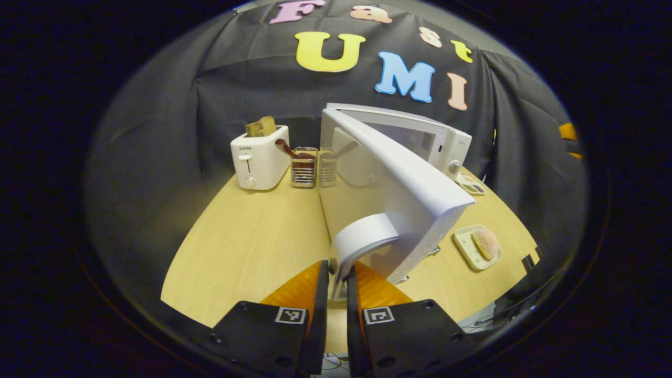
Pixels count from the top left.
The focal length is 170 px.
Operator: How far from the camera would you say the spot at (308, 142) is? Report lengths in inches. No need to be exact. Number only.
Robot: 32
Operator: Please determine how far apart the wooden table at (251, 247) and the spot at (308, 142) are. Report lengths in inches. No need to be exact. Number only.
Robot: 26
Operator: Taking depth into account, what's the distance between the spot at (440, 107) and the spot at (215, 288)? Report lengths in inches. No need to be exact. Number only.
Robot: 52
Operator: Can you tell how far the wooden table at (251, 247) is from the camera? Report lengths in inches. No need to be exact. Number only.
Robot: 12
